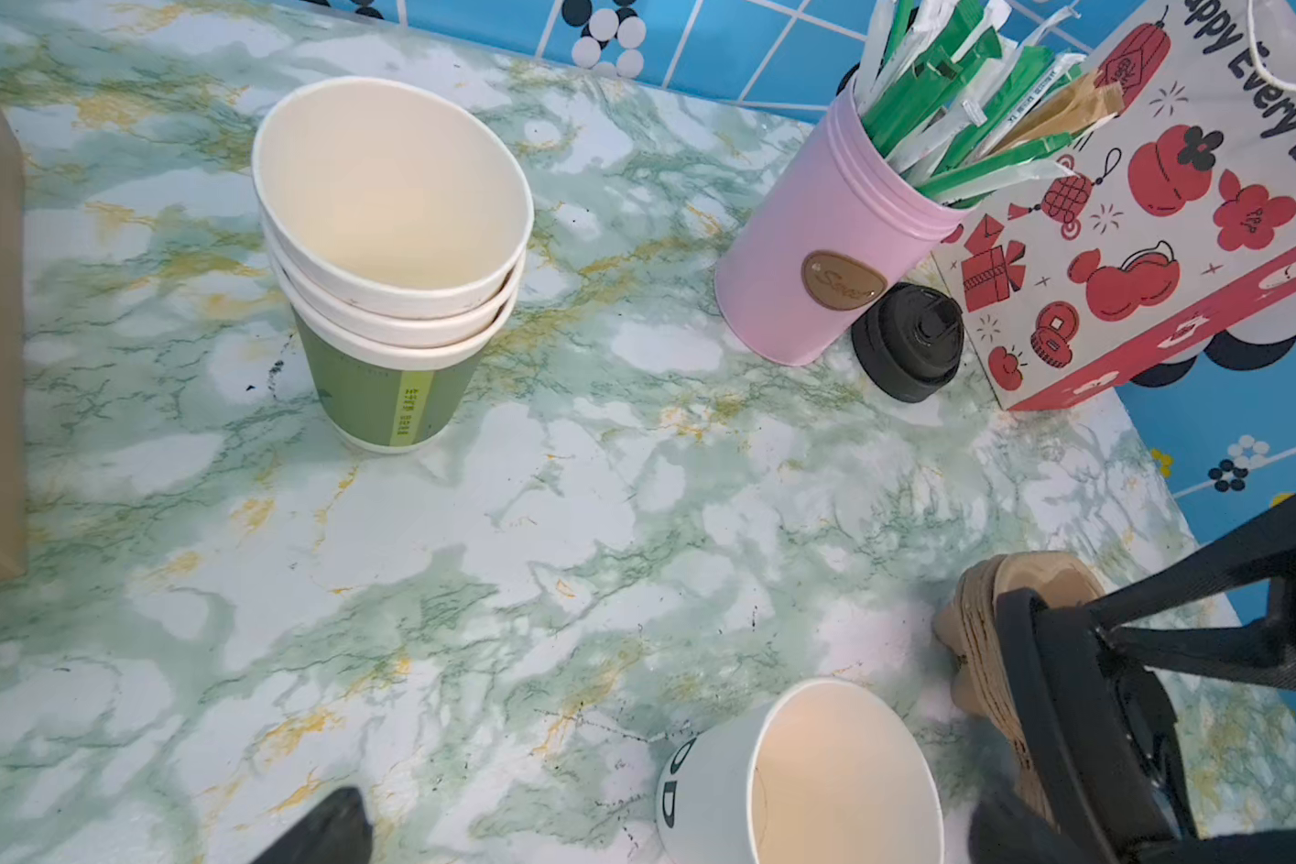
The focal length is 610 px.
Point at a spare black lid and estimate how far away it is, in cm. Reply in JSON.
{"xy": [910, 338], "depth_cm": 48.2}
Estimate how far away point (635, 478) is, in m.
0.374
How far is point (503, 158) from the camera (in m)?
0.234
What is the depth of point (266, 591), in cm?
27.1
